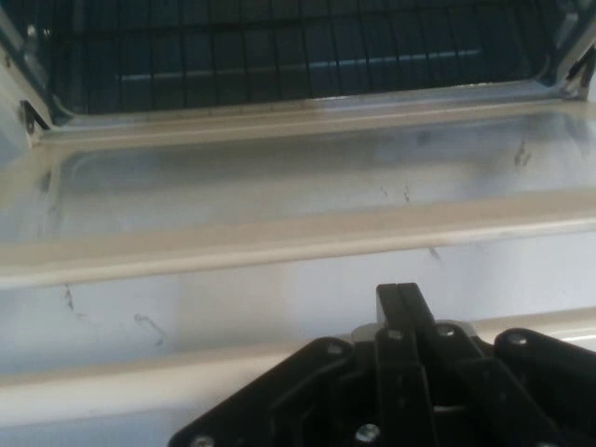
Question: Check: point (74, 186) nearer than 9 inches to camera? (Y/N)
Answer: N

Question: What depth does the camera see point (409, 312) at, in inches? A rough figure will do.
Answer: 6 inches

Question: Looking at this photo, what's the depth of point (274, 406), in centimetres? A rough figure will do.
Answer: 11 centimetres

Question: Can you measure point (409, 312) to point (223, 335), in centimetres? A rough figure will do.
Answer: 28 centimetres

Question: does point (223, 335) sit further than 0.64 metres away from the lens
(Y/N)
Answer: N

